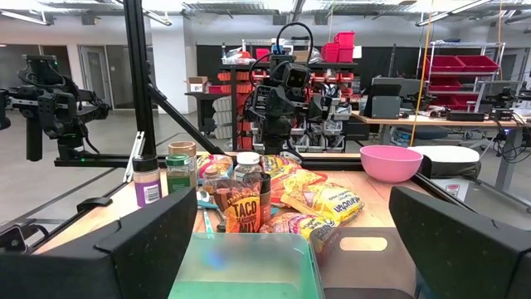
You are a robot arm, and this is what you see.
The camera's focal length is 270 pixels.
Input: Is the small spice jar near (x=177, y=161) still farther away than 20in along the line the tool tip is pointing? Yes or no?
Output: no
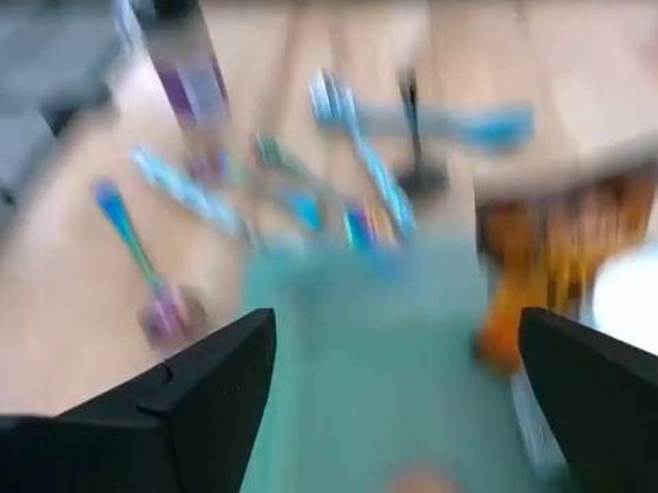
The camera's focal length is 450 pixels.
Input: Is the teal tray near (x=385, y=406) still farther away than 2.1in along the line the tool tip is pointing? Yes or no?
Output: yes
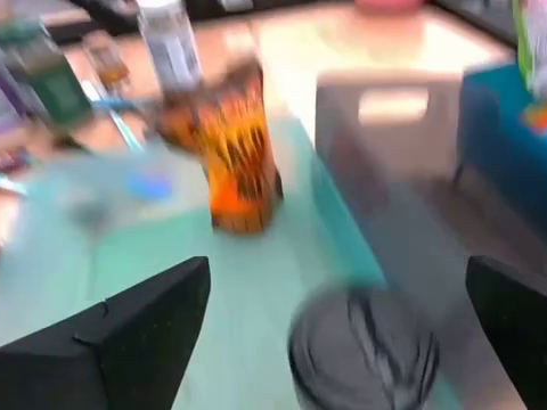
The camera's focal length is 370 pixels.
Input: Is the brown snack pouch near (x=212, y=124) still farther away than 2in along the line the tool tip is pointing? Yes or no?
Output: yes
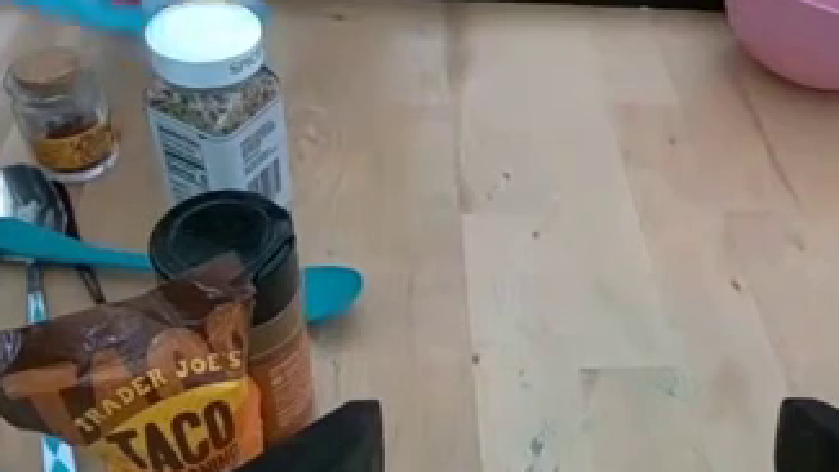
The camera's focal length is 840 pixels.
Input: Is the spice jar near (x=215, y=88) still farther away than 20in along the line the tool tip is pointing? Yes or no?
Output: no
